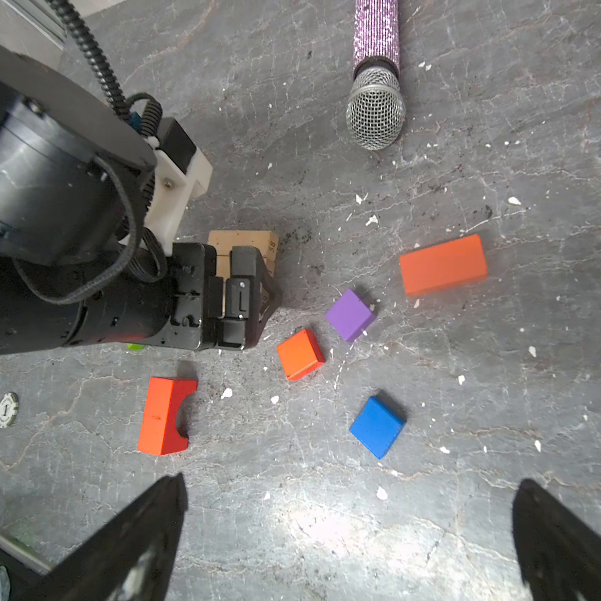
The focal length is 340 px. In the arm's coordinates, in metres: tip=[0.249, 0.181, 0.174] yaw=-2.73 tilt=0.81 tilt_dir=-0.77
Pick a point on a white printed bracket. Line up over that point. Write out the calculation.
White printed bracket: pixel (180, 177)
Going straight down, the gripper lands at: (429, 434)
Offset right in the image ≈ -0.145 m
Offset up in the image ≈ 0.164 m
Image right, in the arm's axes = (cos(yaw), sin(yaw)) = (cos(-2.73), sin(-2.73)) = (-0.916, -0.400)
Image up, in the arm's axes = (-sin(yaw), cos(yaw)) = (0.400, -0.916)
Move = offset right · image right + offset up · image up = -0.145 · (-0.916, -0.400) + 0.164 · (0.400, -0.916) = (0.198, -0.092) m
New position = tip + move = (0.249, 0.181) + (0.198, -0.092) = (0.447, 0.089) m
Distance to move = √(0.198² + (-0.092)²) = 0.218 m
Already lined up (within 0.02 m)? 0.218 ≥ 0.02, so no
